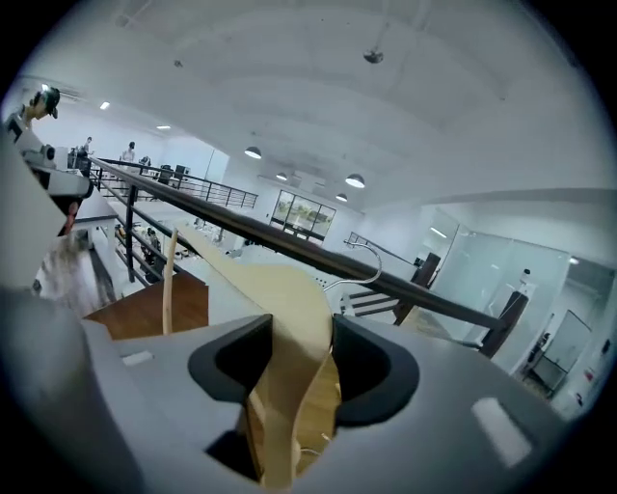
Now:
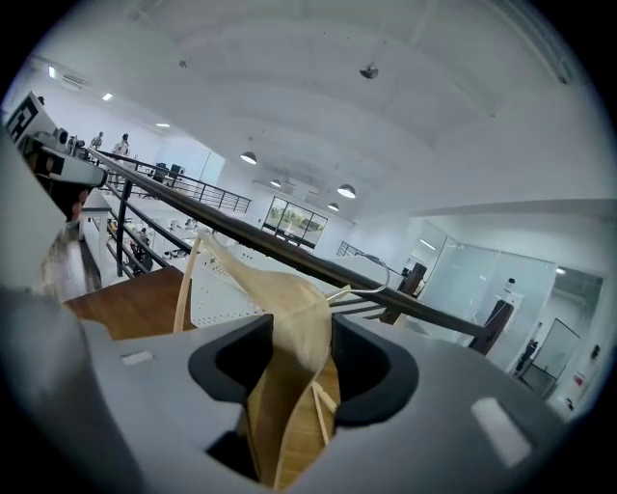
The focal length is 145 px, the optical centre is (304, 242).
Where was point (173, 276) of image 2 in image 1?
[190, 283]
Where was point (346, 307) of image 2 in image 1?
[360, 299]
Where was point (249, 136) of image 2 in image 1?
[252, 131]
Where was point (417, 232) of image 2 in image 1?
[429, 220]
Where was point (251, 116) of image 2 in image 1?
[252, 110]
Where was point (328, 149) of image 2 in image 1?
[333, 138]
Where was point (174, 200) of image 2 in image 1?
[181, 201]
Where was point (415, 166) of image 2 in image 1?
[424, 153]
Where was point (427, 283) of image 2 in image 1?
[439, 272]
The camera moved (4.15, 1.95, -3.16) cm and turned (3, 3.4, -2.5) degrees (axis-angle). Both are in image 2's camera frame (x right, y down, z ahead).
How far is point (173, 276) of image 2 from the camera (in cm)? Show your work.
Match in image 1: (190, 283)
Lens distortion: too large to triangulate
Estimated depth ≈ 46.7 cm
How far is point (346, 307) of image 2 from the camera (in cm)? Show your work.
Match in image 1: (360, 299)
Lens distortion: small
Without the rotation = (360, 299) rotated by (-3, -3.4, 2.5) degrees = (349, 309)
Shift in x = 349 - 346 = 3 px, too small to triangulate
Estimated depth ≈ 208.1 cm
